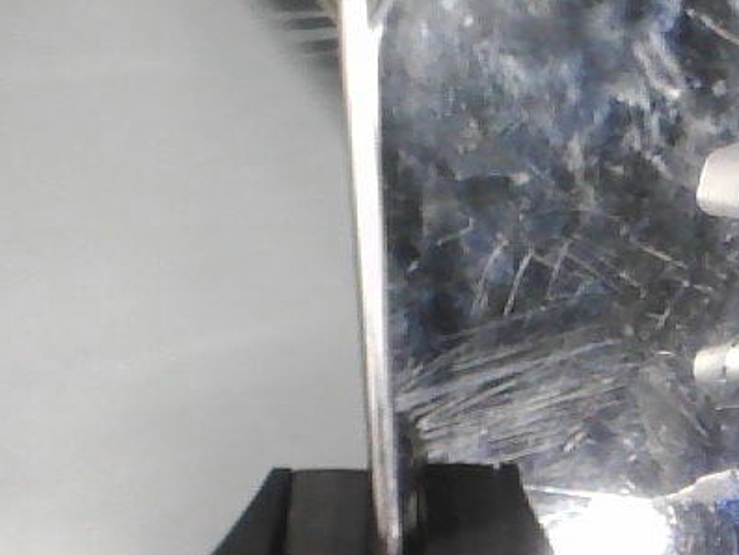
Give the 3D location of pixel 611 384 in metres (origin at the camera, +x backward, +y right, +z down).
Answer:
(-0.164, 0.043, 0.019)

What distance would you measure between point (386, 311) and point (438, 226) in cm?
3.0

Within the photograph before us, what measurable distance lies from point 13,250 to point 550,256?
4.521ft

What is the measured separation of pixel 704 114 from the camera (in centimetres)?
16.3

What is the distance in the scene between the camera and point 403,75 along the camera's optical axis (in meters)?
0.151

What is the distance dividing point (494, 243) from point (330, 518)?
0.065 metres

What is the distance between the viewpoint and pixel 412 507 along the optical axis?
0.109m

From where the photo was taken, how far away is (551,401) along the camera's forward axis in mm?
160

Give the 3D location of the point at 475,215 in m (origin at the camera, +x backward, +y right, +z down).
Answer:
(-0.152, 0.018, -0.010)

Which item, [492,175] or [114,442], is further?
[114,442]

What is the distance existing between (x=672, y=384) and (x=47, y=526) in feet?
3.824

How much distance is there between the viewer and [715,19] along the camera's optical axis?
16.8 cm

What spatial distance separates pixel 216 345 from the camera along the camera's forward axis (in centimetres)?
149.0

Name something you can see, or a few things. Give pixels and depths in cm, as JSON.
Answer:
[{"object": "scratched silver tray", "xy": [641, 282], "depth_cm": 16.5}]

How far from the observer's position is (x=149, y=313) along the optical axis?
1.442m

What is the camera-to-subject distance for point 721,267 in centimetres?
16.8

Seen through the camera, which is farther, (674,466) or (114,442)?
(114,442)
